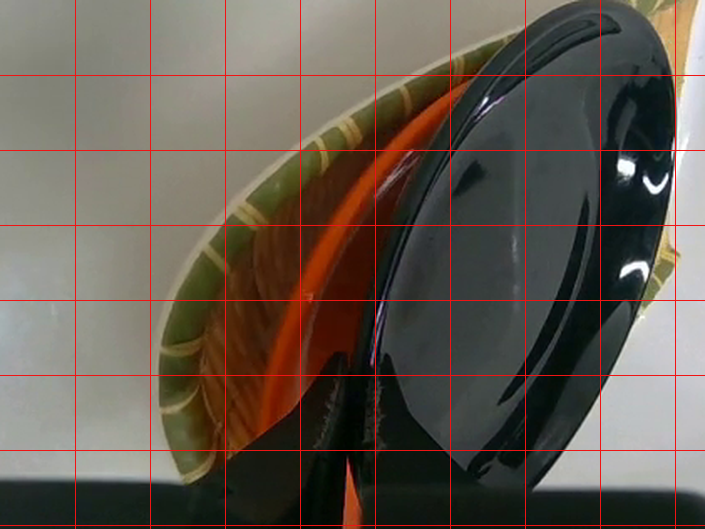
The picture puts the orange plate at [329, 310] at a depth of 14.1cm.
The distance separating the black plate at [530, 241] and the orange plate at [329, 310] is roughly 6.8cm.
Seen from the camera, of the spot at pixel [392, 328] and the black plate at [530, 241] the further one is the black plate at [530, 241].
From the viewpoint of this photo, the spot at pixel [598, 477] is 31.5cm away.
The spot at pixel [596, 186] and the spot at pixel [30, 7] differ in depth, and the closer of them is the spot at pixel [30, 7].
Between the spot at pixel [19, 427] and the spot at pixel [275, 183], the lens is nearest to the spot at pixel [275, 183].
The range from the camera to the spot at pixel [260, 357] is 14.9cm.
